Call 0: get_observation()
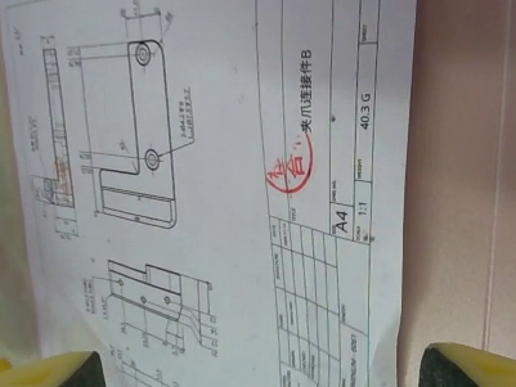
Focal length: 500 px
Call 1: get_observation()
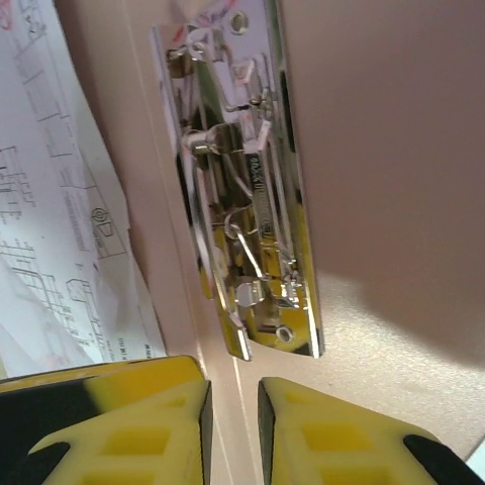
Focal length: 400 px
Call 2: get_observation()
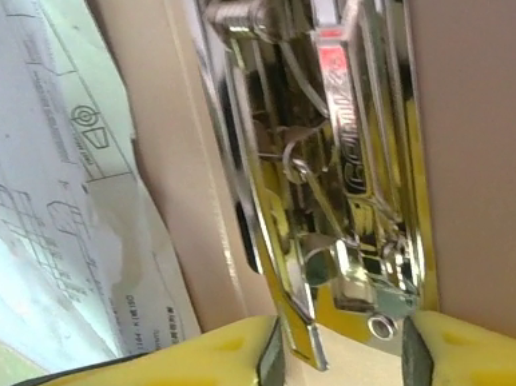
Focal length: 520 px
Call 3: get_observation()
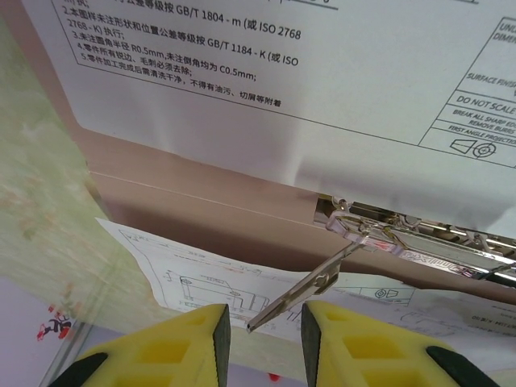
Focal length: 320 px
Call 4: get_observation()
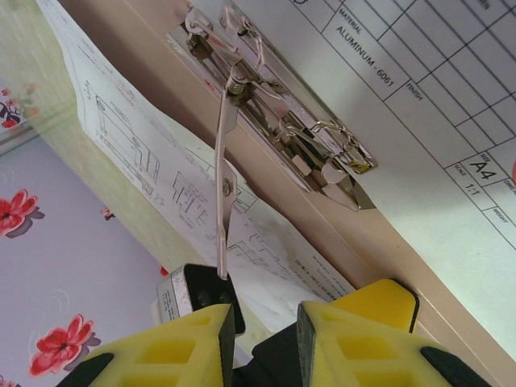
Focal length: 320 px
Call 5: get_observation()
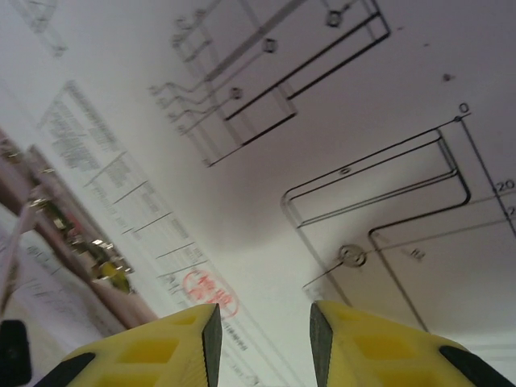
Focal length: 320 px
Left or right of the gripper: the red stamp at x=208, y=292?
Relative to my fingers, the red stamp at x=208, y=292 is on my left.
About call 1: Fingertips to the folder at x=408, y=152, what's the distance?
Measured at the fingertips, my distance to the folder at x=408, y=152 is 3 inches.
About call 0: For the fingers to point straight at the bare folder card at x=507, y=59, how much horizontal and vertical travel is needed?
Centering the claw on the bare folder card at x=507, y=59 means moving it 2 inches to the right and 2 inches up.
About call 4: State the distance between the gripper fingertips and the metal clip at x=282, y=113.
Measured at the fingertips, my distance to the metal clip at x=282, y=113 is 3 inches.
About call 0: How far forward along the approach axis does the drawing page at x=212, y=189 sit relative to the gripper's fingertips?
Counting only the direction the gripper points, the drawing page at x=212, y=189 is ahead of the jaw tips by 4 inches.
